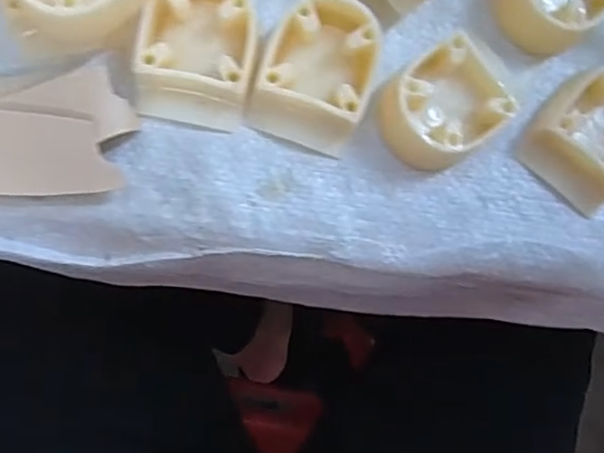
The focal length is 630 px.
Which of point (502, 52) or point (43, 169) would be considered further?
point (502, 52)

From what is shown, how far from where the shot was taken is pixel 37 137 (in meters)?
0.248

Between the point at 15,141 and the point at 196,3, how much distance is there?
9.2 centimetres

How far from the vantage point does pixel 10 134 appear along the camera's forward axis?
0.814 ft

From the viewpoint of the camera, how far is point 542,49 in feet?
0.941

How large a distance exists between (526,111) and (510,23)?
1.64 inches

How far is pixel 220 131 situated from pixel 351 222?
0.224ft

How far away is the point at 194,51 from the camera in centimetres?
25.2

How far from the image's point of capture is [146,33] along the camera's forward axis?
0.246 meters

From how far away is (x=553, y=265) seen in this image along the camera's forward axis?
0.909 ft

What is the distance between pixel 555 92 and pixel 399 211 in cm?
9.0

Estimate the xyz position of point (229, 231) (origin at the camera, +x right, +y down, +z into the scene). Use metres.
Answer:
(-0.031, 0.002, 0.265)

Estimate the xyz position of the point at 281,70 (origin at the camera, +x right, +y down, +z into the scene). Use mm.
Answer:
(-8, -64, 253)

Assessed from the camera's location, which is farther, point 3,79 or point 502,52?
point 502,52

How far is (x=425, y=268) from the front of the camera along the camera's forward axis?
0.274 m

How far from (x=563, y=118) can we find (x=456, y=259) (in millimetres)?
75

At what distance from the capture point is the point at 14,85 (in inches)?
9.90

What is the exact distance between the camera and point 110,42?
259 mm

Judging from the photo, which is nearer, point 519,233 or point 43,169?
point 43,169

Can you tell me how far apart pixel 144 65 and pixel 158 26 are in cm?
2.3

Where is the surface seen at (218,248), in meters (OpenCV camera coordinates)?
(-0.036, 0.009, 0.269)
